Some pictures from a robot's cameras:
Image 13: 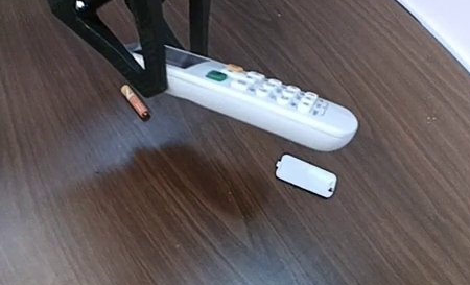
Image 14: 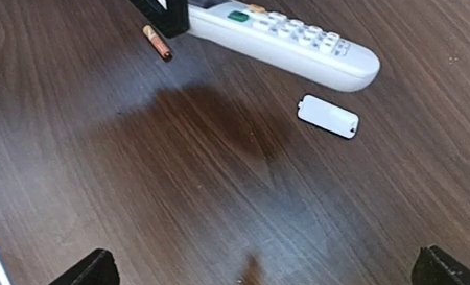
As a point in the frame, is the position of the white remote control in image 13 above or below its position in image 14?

below

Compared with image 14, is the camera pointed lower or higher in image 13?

higher

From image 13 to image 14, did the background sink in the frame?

no

